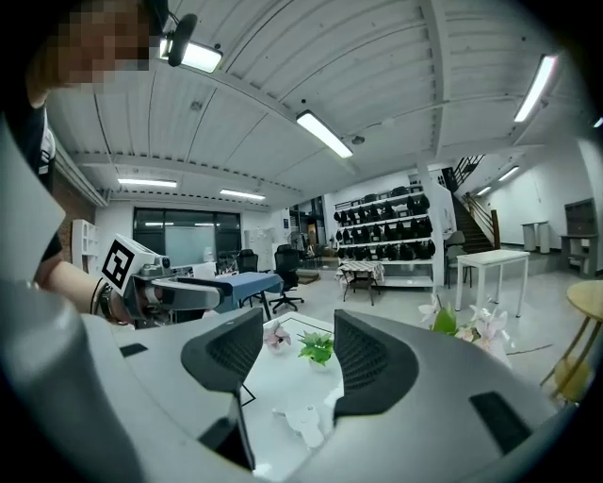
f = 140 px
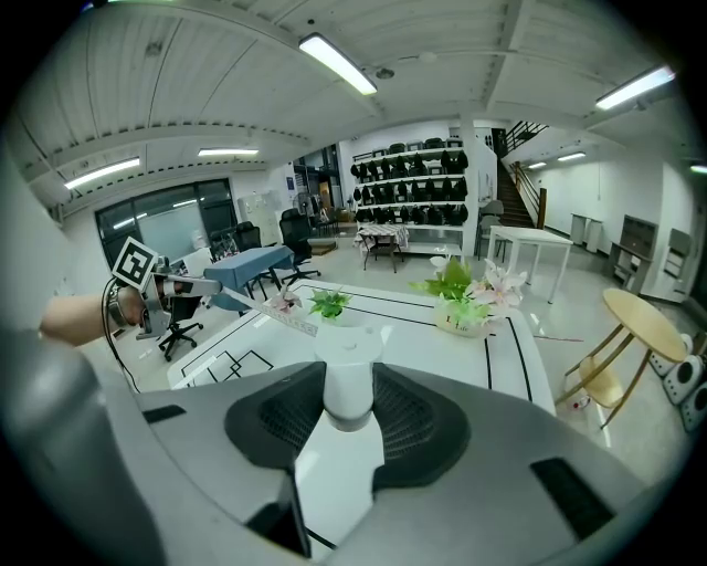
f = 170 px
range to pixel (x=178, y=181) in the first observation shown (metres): 2.70
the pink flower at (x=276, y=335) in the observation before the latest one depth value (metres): 0.37
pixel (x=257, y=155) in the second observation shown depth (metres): 3.38
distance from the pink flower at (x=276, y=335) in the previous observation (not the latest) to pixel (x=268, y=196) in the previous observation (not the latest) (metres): 4.64
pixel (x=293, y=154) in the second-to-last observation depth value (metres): 2.54
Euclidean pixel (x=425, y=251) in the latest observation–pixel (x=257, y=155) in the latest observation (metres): 4.71
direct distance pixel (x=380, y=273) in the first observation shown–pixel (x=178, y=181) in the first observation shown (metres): 4.94
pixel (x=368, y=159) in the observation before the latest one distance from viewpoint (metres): 2.84
